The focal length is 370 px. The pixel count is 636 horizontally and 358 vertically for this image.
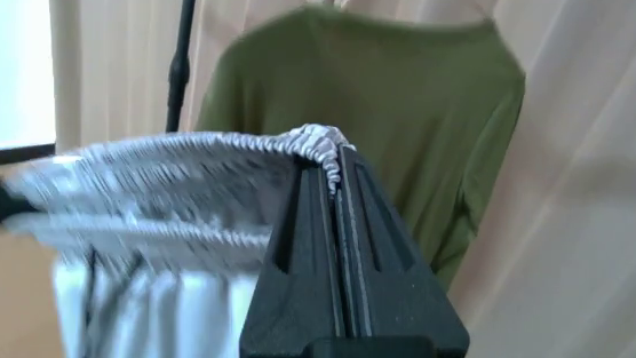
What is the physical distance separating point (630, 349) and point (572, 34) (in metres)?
0.45

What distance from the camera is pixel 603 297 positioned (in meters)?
0.54

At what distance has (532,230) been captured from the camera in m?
0.56

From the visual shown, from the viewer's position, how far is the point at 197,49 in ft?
2.56

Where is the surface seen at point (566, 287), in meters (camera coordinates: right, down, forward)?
(0.369, 0.161, 0.564)

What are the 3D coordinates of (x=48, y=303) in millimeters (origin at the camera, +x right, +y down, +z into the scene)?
(-743, 345, 989)

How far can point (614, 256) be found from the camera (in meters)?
0.52

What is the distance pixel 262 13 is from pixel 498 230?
1.786 feet

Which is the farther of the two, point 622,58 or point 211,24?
point 211,24

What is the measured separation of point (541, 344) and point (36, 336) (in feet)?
3.66

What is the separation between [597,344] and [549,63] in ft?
1.37

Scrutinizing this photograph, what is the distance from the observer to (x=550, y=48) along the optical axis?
48.5 cm

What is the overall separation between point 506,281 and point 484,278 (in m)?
0.03

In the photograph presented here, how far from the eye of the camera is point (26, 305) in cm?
96.4

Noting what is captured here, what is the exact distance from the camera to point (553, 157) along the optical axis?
0.52 meters

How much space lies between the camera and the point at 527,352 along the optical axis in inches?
24.44

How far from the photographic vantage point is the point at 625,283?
20.67 inches

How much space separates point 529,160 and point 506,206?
0.08 m

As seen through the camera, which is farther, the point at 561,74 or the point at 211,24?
the point at 211,24

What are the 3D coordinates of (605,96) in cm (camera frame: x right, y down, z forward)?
(35.8, -10.3, 47.2)

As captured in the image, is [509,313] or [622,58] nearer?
[622,58]
